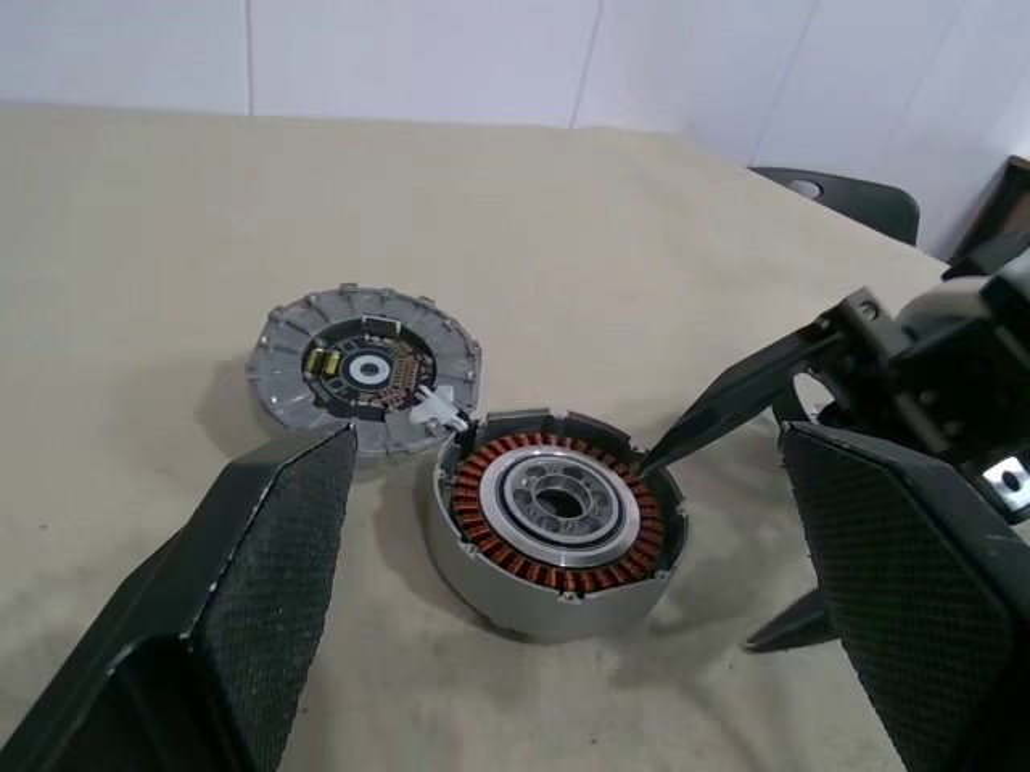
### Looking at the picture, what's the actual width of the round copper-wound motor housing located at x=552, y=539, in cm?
8.3

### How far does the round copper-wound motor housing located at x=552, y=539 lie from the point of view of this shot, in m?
0.201

